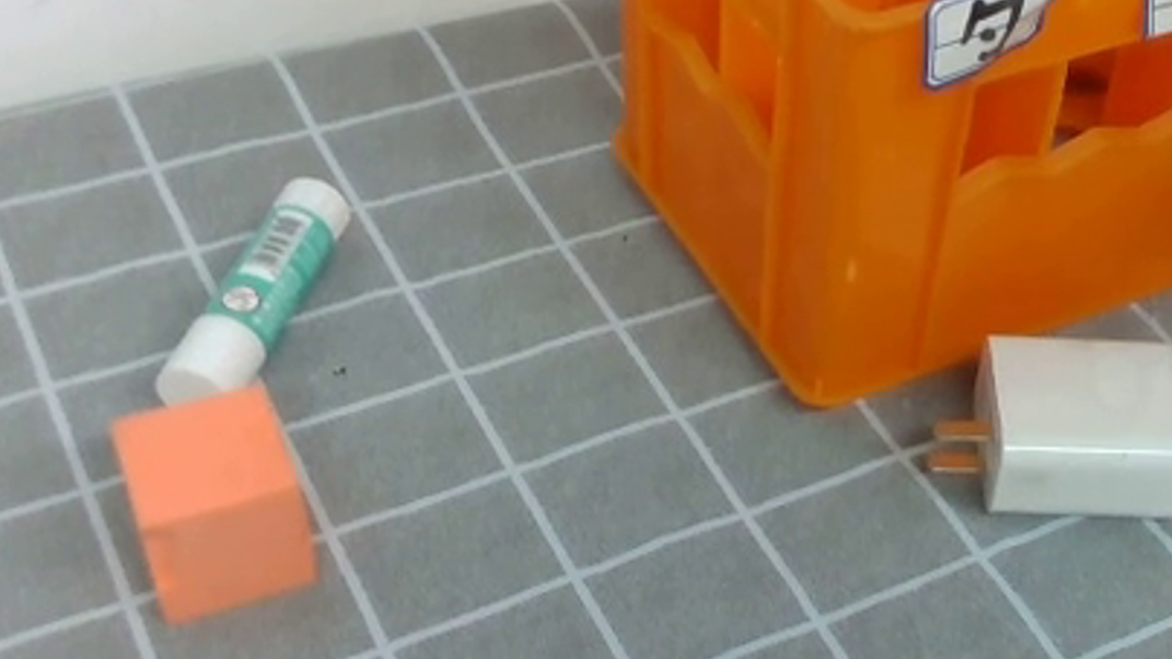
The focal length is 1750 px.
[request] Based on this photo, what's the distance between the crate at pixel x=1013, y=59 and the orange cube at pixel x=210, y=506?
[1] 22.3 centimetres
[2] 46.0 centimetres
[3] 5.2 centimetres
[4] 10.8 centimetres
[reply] 1
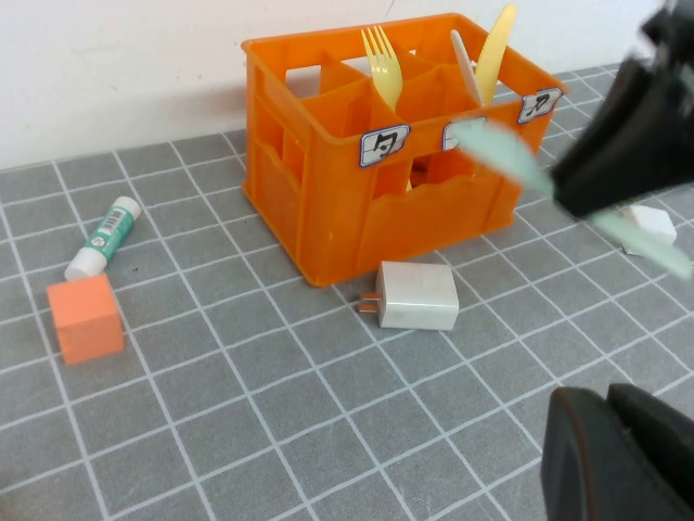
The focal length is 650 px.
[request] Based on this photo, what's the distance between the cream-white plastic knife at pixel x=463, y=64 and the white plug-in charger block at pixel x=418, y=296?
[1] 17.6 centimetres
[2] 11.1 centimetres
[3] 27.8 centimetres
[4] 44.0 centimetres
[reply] 1
